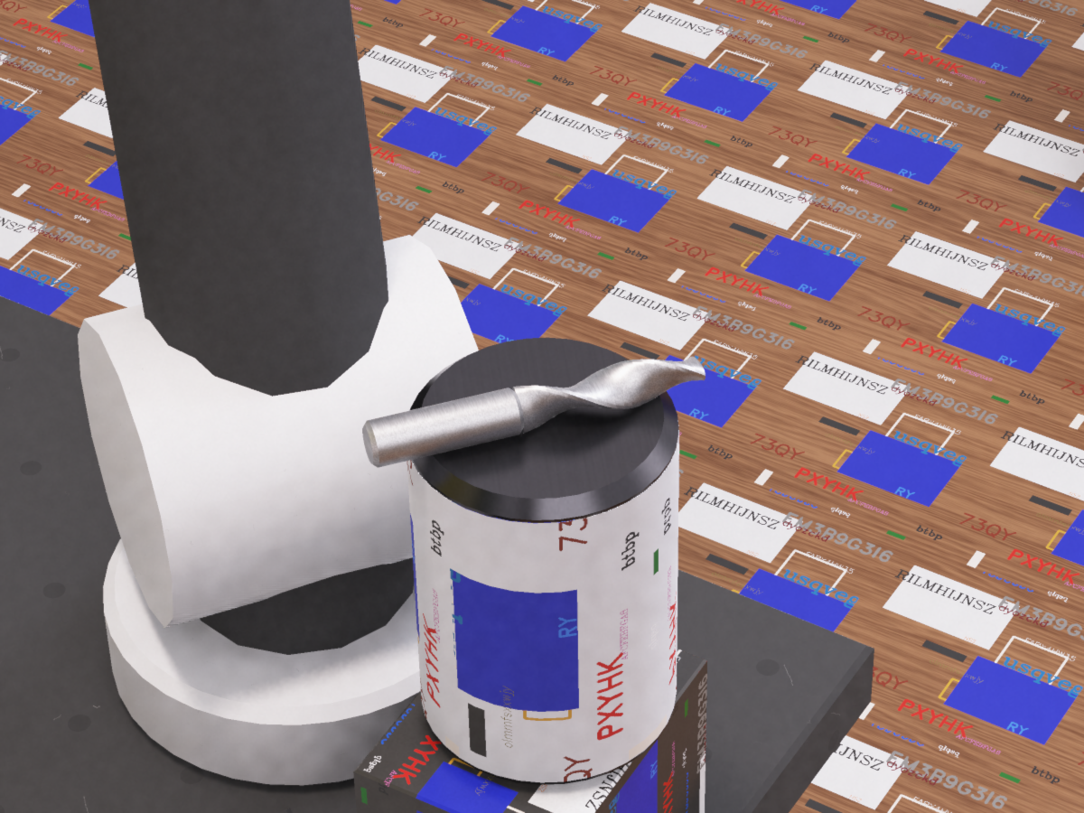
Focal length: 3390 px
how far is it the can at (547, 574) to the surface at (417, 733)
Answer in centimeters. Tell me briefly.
About 10 centimeters, straight-line.

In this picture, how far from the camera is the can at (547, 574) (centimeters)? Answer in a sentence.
The can at (547, 574) sits about 90 centimeters away.

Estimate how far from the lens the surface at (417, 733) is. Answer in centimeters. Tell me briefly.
About 98 centimeters.

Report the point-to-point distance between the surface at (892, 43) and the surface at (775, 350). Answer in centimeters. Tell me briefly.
Approximately 38 centimeters.

